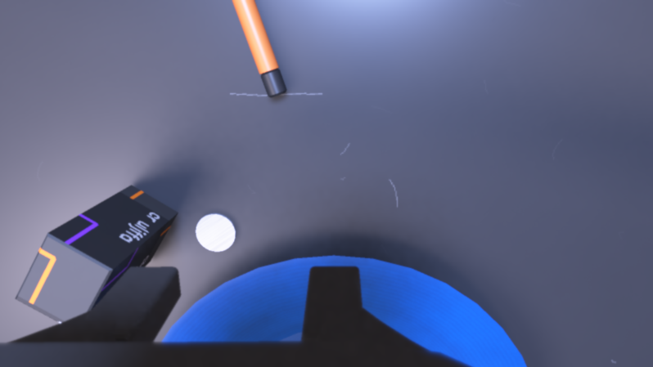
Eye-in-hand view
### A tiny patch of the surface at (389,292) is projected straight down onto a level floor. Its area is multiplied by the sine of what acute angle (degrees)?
75°

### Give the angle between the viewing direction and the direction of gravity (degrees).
15°

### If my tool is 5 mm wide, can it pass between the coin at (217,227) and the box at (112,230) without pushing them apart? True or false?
True

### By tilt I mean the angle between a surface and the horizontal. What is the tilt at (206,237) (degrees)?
0°

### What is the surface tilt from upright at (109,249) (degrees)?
0°

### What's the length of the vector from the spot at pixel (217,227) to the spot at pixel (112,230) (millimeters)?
55 mm

